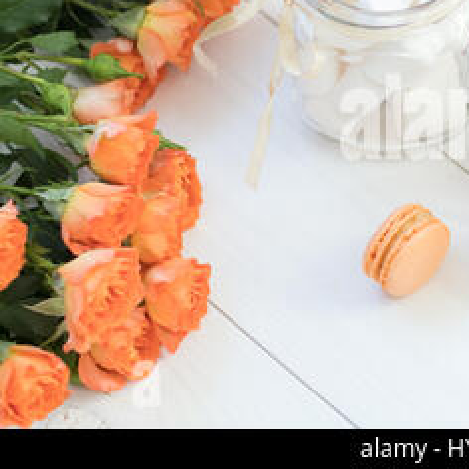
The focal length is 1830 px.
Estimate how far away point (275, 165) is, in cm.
93.1
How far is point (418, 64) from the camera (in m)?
0.883
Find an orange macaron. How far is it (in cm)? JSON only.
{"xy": [406, 251], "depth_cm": 86.8}
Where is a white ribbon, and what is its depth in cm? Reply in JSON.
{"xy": [283, 54], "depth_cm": 89.5}
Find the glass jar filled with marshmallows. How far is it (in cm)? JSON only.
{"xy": [386, 10], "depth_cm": 85.5}
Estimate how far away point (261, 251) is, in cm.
90.9
